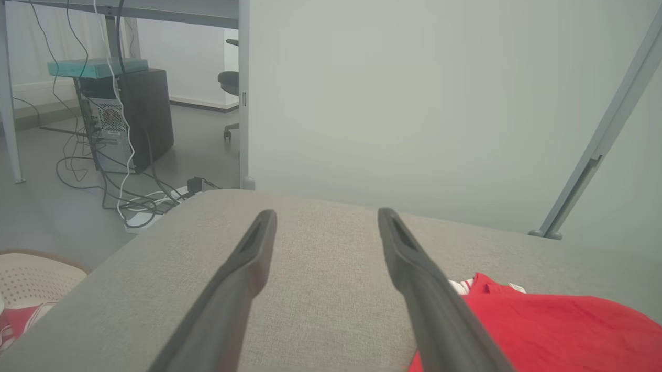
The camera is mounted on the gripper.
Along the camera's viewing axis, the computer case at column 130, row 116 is 119 centimeters out.
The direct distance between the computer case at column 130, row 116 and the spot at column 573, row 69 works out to 164 centimeters.
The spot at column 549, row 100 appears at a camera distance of 65 centimeters.
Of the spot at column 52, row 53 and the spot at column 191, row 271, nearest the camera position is the spot at column 191, row 271.
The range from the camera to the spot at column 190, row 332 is 5 centimeters.
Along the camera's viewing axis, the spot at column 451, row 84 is 67 centimeters out.
